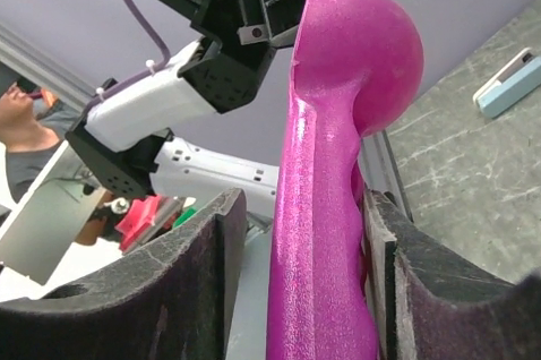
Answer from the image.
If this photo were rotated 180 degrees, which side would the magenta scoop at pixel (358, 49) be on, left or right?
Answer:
Left
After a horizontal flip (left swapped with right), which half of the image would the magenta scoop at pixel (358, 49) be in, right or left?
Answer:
Left
